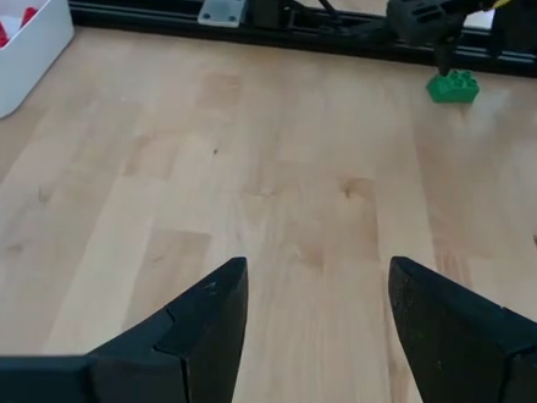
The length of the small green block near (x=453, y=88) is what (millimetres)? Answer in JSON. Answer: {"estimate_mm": 54}
